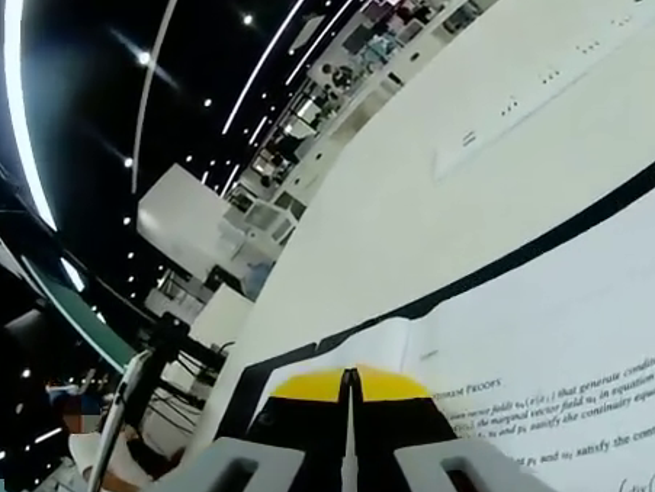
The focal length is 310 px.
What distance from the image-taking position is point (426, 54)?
1.648 meters

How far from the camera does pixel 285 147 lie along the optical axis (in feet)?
15.453

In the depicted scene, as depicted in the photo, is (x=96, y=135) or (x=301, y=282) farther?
(x=96, y=135)

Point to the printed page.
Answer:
[625,375]

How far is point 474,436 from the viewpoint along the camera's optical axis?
0.239 ft

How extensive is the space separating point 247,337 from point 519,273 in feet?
1.452

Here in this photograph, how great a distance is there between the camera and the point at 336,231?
0.396 meters

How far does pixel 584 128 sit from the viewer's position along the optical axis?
107 millimetres

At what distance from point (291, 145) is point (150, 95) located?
7.958ft

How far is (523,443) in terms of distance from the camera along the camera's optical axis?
5.7 centimetres

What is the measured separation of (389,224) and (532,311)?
0.183 m

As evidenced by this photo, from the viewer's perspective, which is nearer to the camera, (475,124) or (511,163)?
(511,163)

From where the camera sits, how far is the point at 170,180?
4.361 m

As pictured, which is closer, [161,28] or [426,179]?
[426,179]

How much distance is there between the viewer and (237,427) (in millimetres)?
266

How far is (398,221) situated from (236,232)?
3677mm

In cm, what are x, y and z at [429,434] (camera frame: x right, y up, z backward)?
(2.6, -5.0, -6.6)

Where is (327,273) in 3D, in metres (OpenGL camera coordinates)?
(0.000, -0.029, -0.323)
